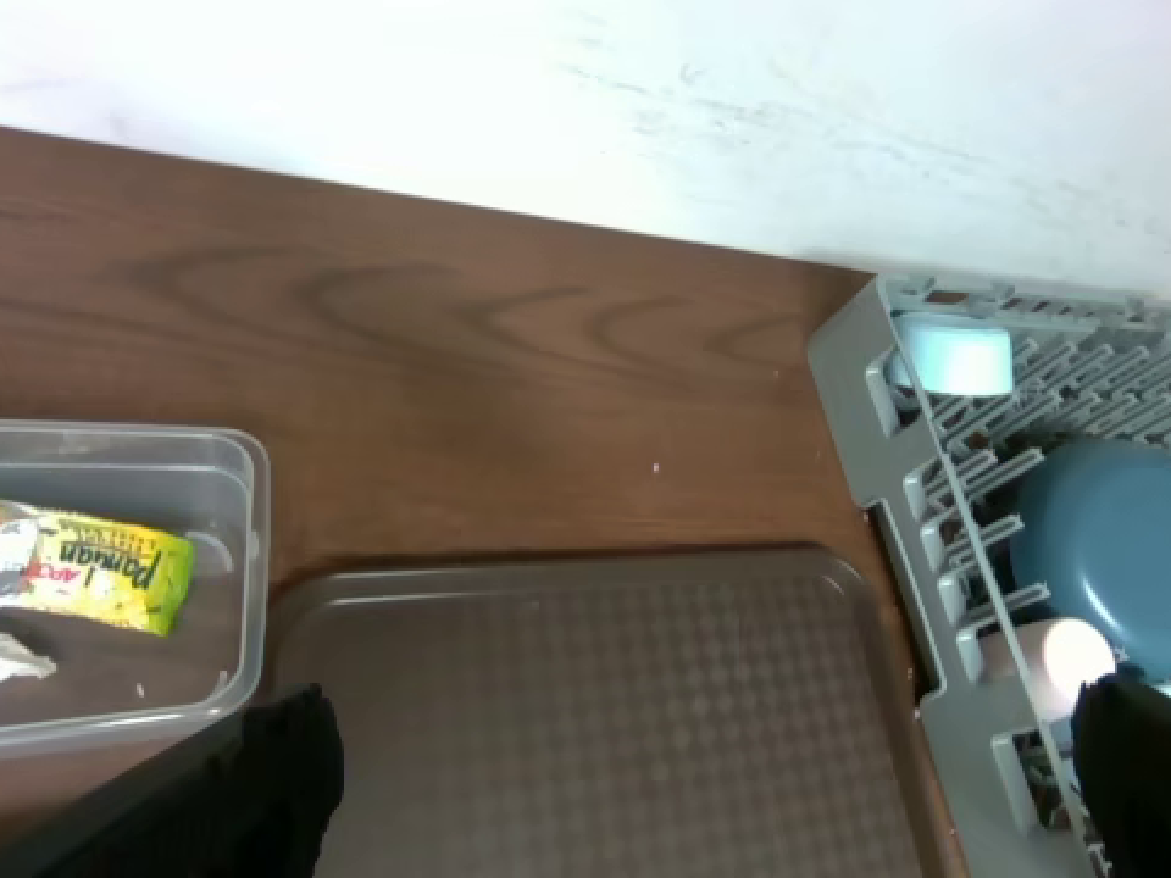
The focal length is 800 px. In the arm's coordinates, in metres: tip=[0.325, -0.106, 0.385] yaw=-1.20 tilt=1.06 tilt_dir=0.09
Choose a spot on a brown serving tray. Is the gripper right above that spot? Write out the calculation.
Brown serving tray: at (623, 718)
Where the gripper would land: (360, 859)
Error right in the image ~ 0.136 m
Error up in the image ~ 0.082 m
Image right, in the arm's axes = (cos(yaw), sin(yaw)) = (cos(-1.20), sin(-1.20)) = (0.362, -0.932)
Image up, in the arm's axes = (-sin(yaw), cos(yaw)) = (0.932, 0.362)
Move = error right * image right + error up * image up = 0.136 * (0.362, -0.932) + 0.082 * (0.932, 0.362) = (0.126, -0.097) m
Goal = tip + move = (0.325, -0.106) + (0.126, -0.097) = (0.451, -0.203) m
Length of the move = sqrt(0.126**2 + (-0.097)**2) = 0.159 m
Lined up (within 0.02 m)? 0.159 >= 0.02, so no
